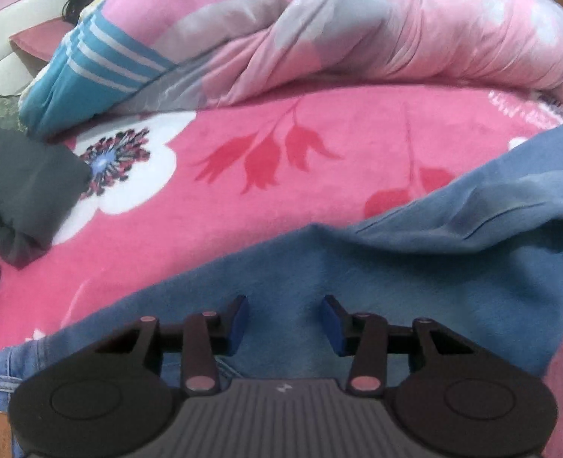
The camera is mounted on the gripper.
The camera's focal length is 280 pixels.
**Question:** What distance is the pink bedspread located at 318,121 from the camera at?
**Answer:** 30.5 cm

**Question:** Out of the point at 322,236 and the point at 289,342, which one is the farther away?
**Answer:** the point at 322,236

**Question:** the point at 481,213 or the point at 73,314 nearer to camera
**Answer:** the point at 481,213

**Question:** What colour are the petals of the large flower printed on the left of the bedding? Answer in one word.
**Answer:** White

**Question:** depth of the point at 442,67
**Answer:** 33.4 cm

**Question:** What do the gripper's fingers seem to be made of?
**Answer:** They seem to be made of plastic.

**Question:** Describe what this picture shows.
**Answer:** A dark gripper is held over a blue garment spread on a pink floral bedspread, with a bundled patterned cloth behind it and a dark grey cloth to the left.

